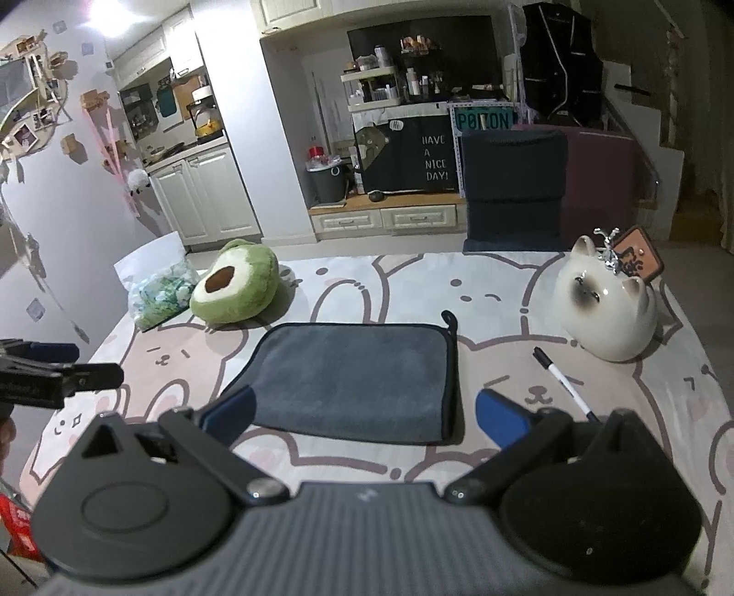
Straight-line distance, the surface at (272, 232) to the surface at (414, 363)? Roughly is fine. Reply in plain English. It's about 2.3 m.
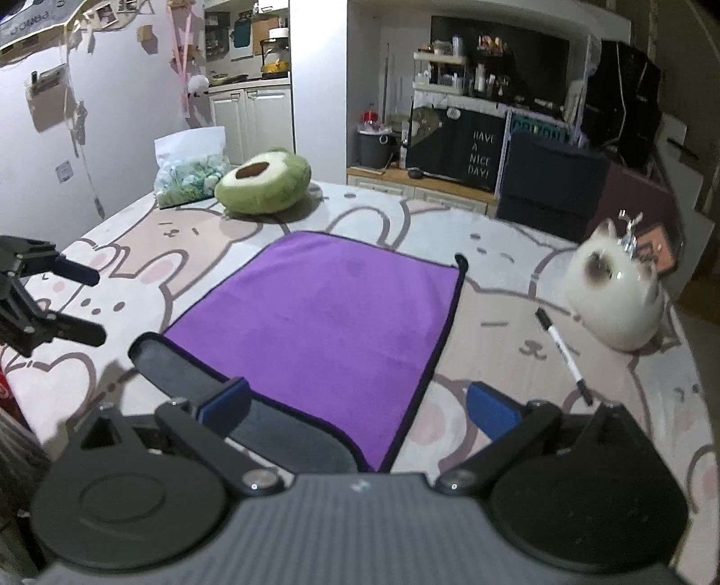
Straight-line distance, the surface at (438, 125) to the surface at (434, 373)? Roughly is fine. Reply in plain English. It's about 2.0 m.
